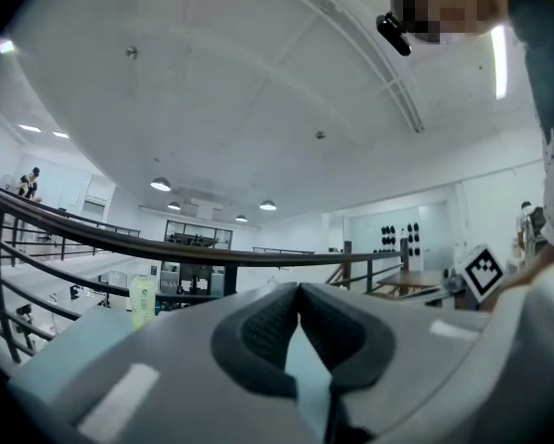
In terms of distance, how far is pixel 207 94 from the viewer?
214.4 cm

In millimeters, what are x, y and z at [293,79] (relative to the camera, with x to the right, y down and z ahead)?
(191, -2242, 1802)

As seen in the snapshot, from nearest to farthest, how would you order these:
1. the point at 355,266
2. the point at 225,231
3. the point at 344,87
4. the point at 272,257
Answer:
the point at 272,257
the point at 344,87
the point at 355,266
the point at 225,231

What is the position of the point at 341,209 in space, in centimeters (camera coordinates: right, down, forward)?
(167.9, -33.0, 371.7)

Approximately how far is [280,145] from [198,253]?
3.560 meters

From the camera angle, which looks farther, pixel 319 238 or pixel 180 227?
pixel 180 227

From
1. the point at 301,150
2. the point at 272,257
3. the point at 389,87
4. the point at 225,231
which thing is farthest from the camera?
the point at 225,231

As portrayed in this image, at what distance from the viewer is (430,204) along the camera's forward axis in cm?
315.2

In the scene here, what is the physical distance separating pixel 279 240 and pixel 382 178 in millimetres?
4542

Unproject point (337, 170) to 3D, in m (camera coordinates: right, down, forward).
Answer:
(1.639, -1.425, 3.782)

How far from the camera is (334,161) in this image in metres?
3.850

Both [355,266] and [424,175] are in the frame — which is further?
[355,266]

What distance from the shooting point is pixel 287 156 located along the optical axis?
12.766 feet

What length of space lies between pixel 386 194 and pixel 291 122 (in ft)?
8.422

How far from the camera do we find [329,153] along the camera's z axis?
3582mm

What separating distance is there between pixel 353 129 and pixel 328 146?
31.05 inches

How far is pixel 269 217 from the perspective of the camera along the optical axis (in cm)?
653.6

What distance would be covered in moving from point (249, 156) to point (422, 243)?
18.842 feet

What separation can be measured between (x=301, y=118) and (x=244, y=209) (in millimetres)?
5315

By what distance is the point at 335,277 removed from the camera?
3.223 m

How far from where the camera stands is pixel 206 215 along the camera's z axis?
19.612 feet

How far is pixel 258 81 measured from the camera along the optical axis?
1.896m

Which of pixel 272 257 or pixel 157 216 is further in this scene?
pixel 157 216
